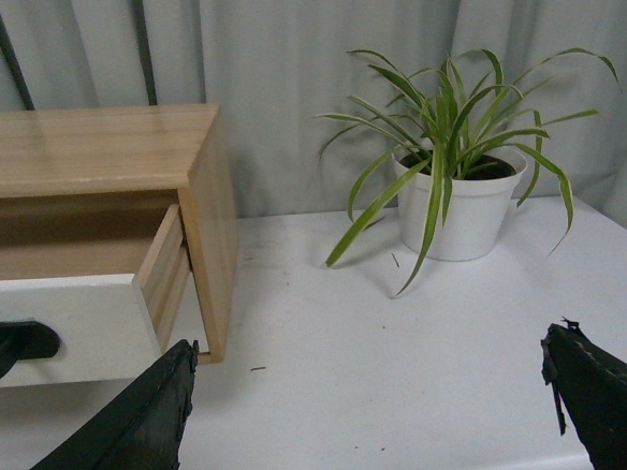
hey which is further back, point (257, 191) or point (209, 376)
[a] point (209, 376)
[b] point (257, 191)
[b]

the depth at point (260, 241)?
[a] 42 cm
[b] 67 cm
[c] 26 cm
[b]

Find the real distance, not the image one, between point (260, 241) and point (148, 20).
[a] 33 cm
[b] 19 cm
[c] 11 cm
[a]

distance camera point (163, 259)
[a] 30 cm
[b] 55 cm
[a]

Would point (148, 20) be more than 30 cm from the camera in this shot?
[a] Yes
[b] No
[a]

Tell me the distance from the camera to point (171, 0).
[a] 54 cm
[b] 192 cm
[c] 126 cm
[d] 82 cm
[a]

